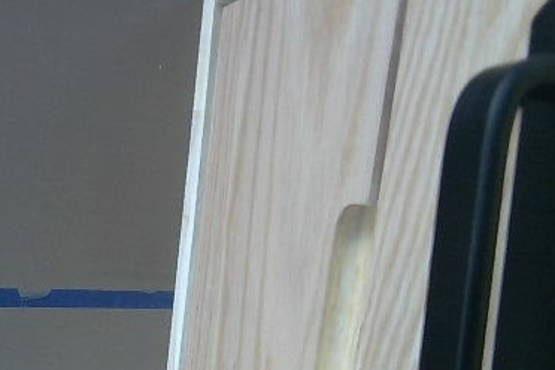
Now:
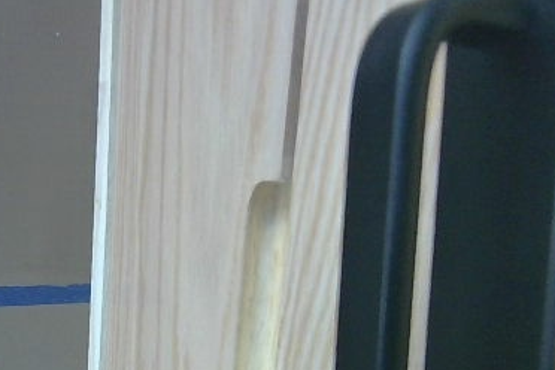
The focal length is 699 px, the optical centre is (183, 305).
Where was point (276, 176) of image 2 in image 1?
[364, 200]
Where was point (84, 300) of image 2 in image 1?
[167, 306]
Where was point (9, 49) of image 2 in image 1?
[117, 80]
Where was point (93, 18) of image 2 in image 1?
[191, 54]
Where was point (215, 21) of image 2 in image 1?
[311, 64]
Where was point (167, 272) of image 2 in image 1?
[253, 282]
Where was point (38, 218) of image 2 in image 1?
[132, 230]
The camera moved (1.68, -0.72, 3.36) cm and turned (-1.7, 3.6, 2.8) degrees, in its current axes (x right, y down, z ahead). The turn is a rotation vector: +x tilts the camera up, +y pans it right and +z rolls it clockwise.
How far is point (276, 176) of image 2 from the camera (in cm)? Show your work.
Match in image 1: (364, 200)
Lens distortion: small
With the camera's turn undone = (364, 200) rotated by (1.7, -3.6, -2.8) degrees = (313, 173)
Shift in x = 313 − 276 = 37 px
Pixels from centre = 313 − 183 = 130 px
Depth = (focal length × move right − pixels from centre × move ahead) ÷ shift = (699 × 1.68 − 130 × 3.36) ÷ 37 = (1174.32 − 436.8) ÷ 37 = 737.52 ÷ 37 = 19.9 cm
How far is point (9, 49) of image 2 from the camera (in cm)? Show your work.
Match in image 1: (117, 80)
Lens distortion: small
With the camera's turn undone = (117, 80) rotated by (1.7, -3.6, -2.8) degrees = (60, 60)
Shift in x = 60 − 9 = 51 px
Pixels from centre = 60 − 183 = -123 px
Depth = (focal length × move right − pixels from centre × move ahead) ÷ shift = (699 × 1.68 − (-123) × 3.36) ÷ 51 = (1174.32 − (-413.28)) ÷ 51 = 1587.6 ÷ 51 = 31.1 cm
